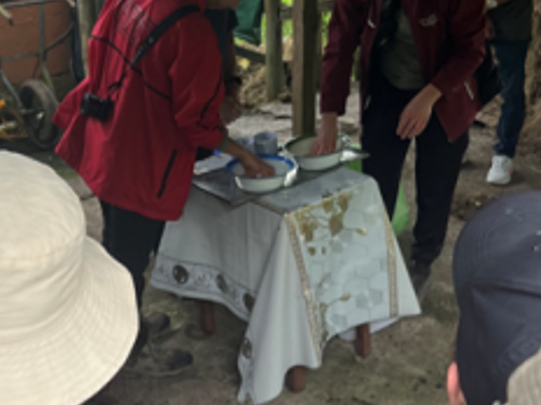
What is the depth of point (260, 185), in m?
3.465
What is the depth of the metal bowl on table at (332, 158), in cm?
379.9
